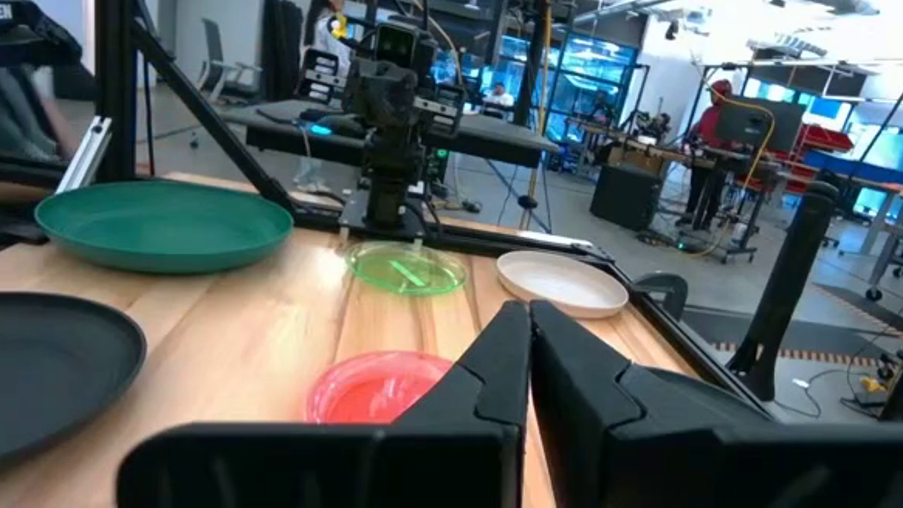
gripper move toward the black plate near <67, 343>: 0.31 m to the left; 0.14 m down; 0.21 m forward.
